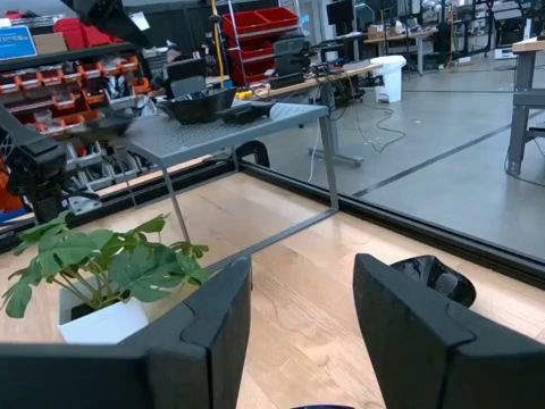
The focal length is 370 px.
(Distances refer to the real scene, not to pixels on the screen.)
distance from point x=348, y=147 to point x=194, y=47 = 204 cm
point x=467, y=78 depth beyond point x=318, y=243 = 465 cm
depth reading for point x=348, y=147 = 363 cm
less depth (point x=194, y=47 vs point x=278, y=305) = point x=278, y=305
